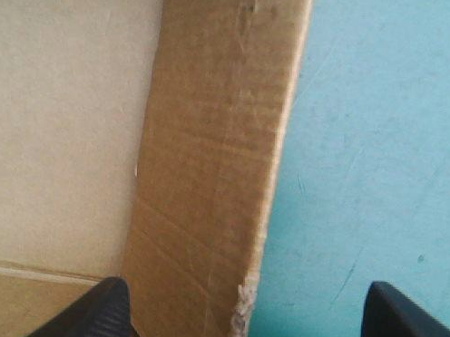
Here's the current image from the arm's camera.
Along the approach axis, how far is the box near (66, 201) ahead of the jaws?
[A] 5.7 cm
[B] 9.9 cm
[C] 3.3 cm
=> [B]
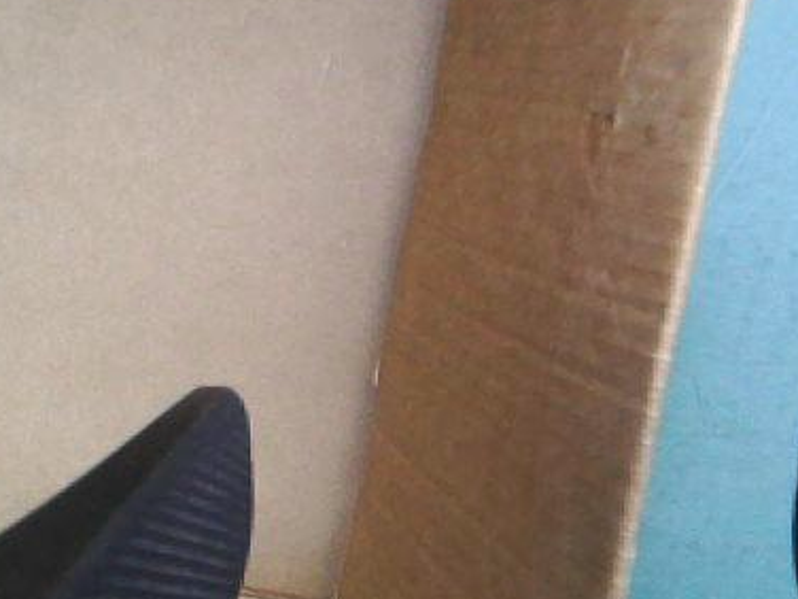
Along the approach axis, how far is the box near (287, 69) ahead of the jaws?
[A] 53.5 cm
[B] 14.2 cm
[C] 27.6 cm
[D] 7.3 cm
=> [B]
